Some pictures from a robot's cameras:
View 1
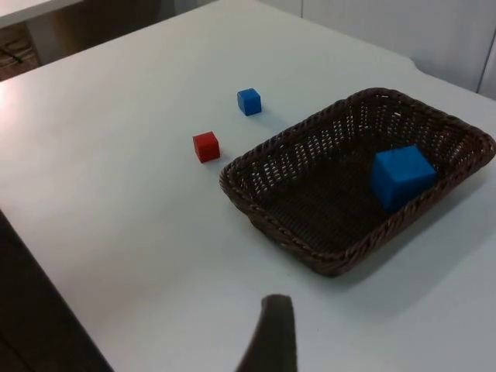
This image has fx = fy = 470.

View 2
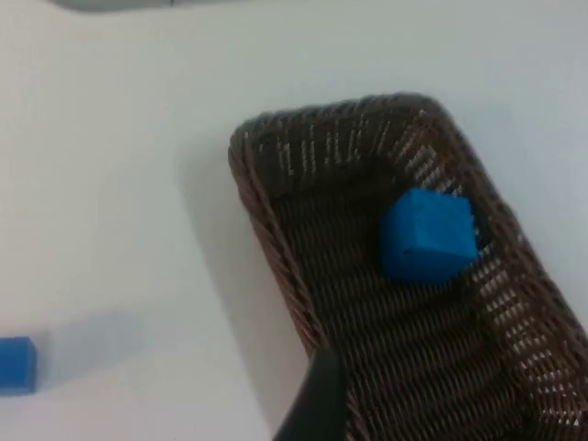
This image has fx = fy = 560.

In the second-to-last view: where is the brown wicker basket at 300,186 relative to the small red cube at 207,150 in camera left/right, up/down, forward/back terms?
right by 12.2 cm, down by 5.1 cm, back by 5.6 cm
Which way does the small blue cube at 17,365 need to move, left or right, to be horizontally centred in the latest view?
right
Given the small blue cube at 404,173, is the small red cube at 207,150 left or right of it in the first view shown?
left
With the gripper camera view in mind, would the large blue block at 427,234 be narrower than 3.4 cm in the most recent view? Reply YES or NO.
NO
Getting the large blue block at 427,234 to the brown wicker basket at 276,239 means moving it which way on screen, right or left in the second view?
left
